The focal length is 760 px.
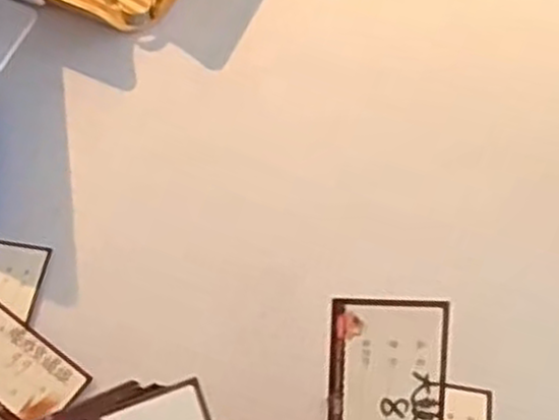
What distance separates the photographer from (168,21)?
548 millimetres

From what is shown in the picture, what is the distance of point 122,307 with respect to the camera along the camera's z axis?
0.454 metres

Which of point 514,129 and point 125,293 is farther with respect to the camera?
point 514,129

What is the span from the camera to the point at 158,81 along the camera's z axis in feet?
1.752

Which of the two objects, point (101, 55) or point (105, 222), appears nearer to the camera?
point (105, 222)

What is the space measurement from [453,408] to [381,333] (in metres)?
0.141

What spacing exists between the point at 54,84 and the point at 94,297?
6.32 inches

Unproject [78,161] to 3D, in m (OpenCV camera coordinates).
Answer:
(-0.132, -0.032, 0.494)

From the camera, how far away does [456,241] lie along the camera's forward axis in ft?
1.926

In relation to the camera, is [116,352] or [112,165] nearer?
[116,352]

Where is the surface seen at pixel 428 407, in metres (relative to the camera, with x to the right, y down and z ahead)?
(0.063, 0.084, 0.329)

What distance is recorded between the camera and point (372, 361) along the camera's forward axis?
1.073 feet

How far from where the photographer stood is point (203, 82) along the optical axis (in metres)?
0.538

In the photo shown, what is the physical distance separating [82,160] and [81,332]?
0.118 metres

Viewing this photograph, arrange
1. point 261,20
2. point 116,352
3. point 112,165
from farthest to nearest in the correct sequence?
point 261,20 → point 112,165 → point 116,352

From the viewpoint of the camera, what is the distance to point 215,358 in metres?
0.447

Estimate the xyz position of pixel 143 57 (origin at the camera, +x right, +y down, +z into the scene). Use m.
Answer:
(-0.096, -0.108, 0.539)

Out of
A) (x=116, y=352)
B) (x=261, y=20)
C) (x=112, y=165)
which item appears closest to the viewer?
(x=116, y=352)

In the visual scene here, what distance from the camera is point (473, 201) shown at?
0.591m

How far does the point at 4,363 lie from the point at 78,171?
0.134 metres

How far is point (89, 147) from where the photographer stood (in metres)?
0.500

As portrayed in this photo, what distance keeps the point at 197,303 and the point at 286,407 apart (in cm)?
8.2
